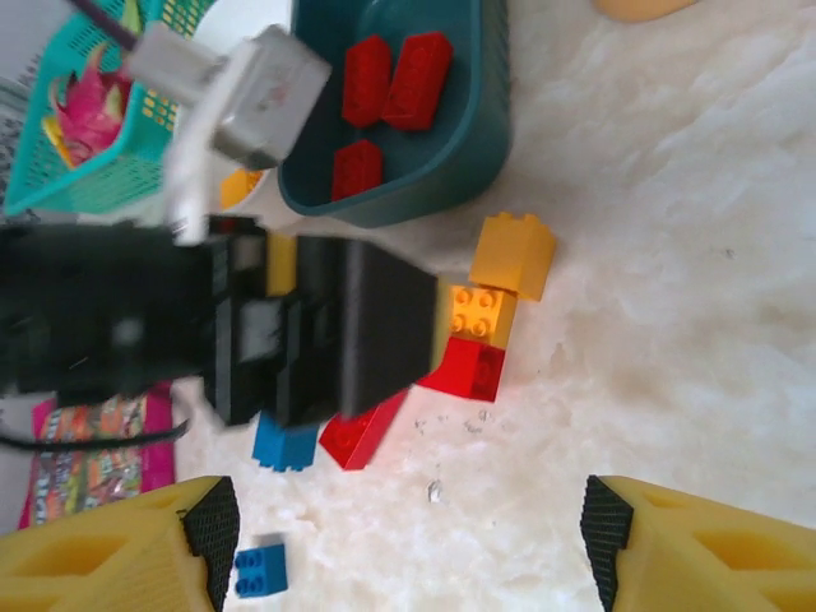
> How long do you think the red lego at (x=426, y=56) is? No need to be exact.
69 millimetres
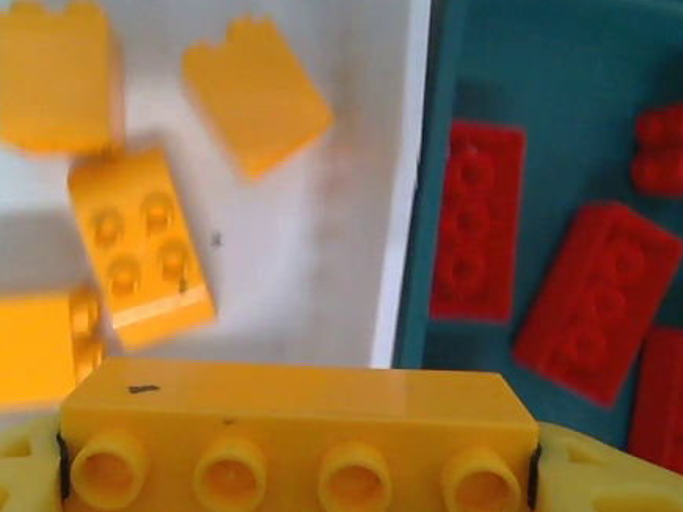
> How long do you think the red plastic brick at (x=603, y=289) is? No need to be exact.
65 millimetres
